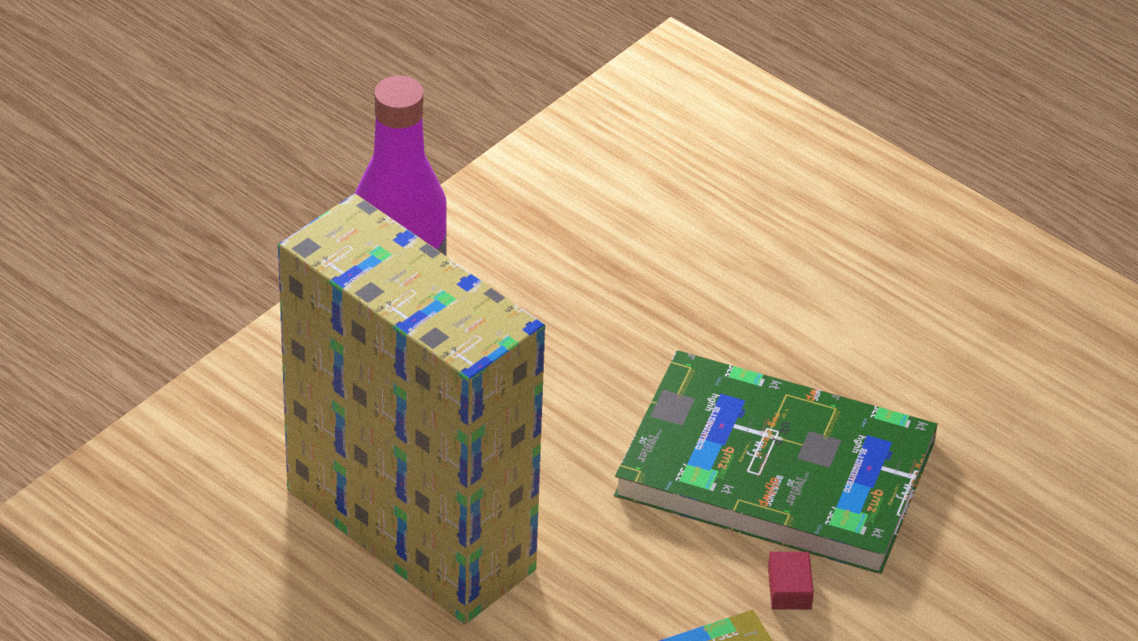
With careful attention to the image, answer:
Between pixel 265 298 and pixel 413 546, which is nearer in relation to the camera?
pixel 413 546

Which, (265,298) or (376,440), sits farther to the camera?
(265,298)

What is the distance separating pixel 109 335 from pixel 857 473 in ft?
4.475

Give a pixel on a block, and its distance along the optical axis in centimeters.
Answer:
(790,580), 211.9 centimeters

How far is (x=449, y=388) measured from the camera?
1.975 meters

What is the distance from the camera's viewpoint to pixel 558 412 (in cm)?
223.8

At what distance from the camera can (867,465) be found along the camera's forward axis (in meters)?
2.187

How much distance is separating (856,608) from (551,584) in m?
0.190

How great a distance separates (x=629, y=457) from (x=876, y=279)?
25.6 centimetres

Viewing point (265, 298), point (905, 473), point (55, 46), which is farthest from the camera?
point (55, 46)

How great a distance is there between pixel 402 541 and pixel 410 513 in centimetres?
3.2

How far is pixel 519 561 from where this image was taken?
211.7cm

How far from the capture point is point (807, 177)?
240.8cm

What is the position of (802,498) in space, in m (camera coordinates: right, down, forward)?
(0.148, 0.112, 2.165)

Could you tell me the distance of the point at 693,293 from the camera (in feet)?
7.617

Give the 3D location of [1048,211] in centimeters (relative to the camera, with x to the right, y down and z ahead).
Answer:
(49.7, -11.3, 355.7)

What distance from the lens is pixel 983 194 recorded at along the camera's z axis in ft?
11.721

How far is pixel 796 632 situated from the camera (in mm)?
2111
